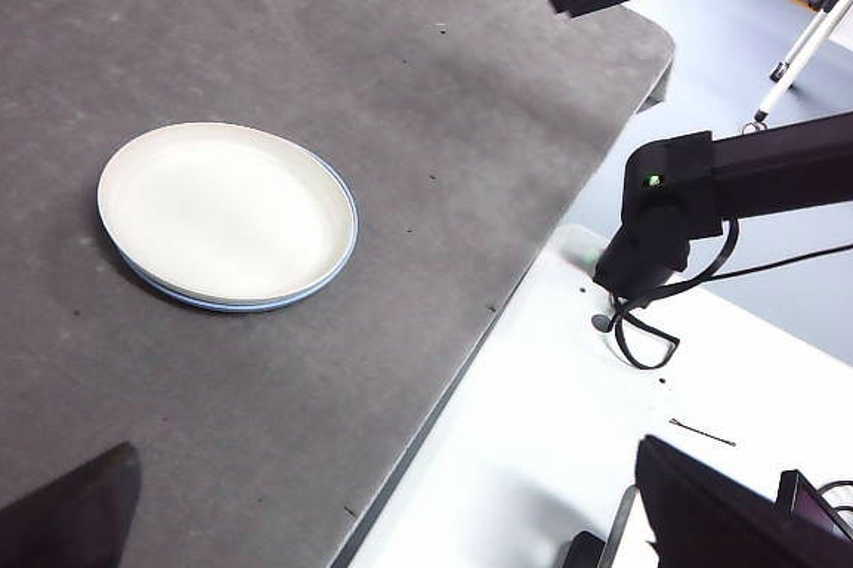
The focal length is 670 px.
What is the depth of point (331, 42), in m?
0.769
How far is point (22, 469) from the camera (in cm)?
42.1
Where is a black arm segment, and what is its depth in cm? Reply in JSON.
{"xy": [735, 185], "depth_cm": 50.5}
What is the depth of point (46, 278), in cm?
50.6
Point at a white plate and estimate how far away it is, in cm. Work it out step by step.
Position in the image: (225, 207)
Endpoints: (98, 199), (356, 236)
Size in pixels = sqrt((356 - 98)^2 + (236 - 199)^2) = 261 px
Actual size ≈ 20.5 cm
Depth = focal length * actual size / size in pixels = 670 * 20.5 / 261 = 52.6 cm
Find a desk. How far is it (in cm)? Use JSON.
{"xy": [352, 61], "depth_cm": 75.6}
